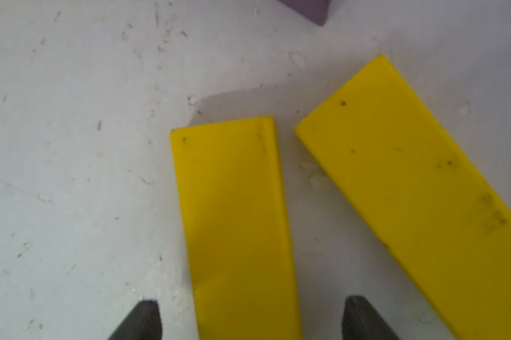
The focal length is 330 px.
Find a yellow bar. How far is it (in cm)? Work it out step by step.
Location: (243, 249)
Opposite edges: (191, 285), (295, 271)
Apparent span = √((295 - 191)² + (285 - 271)²) = 105 px
Actual span ≈ 3.1 cm
Distance from the camera = focal length × actual span / apparent span = 330 × 3.1 / 105 = 9.7 cm
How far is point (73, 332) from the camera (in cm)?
12.2
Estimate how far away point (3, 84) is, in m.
0.12
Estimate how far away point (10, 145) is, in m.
0.12
